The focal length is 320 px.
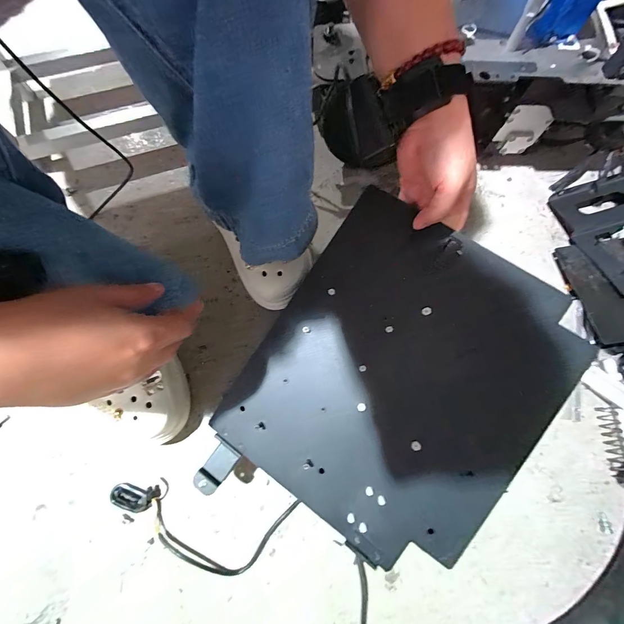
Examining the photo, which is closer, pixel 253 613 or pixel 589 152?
pixel 253 613

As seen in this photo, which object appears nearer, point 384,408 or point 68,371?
point 68,371

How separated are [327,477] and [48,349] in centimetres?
27.8

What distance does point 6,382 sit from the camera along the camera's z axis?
0.164m

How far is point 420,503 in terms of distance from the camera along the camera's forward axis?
1.044ft

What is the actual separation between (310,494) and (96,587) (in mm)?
295

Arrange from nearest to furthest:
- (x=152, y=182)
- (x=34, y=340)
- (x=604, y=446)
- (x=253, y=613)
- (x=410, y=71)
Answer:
(x=34, y=340), (x=410, y=71), (x=253, y=613), (x=604, y=446), (x=152, y=182)

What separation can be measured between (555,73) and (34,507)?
2.885 feet

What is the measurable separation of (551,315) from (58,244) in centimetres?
42.2

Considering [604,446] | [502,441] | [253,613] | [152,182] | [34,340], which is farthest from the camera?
[152,182]

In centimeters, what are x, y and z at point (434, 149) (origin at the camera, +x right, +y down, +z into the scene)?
(10.9, -14.5, 28.1)

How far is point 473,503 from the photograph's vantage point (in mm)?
312

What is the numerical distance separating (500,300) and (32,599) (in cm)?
63.7

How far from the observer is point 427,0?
0.779 ft

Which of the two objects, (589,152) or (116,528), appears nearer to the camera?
(116,528)

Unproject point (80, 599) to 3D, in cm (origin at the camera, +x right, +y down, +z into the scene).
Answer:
(-27.7, 34.5, 37.8)

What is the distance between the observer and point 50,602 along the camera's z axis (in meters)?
0.374

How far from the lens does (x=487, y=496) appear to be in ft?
1.019

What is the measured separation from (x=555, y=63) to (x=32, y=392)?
65.3 centimetres

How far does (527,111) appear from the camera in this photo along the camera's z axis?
0.489m

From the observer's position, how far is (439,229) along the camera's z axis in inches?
13.44

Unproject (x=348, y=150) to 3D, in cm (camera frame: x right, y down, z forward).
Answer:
(6.1, -27.1, 52.8)

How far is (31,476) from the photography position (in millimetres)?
421
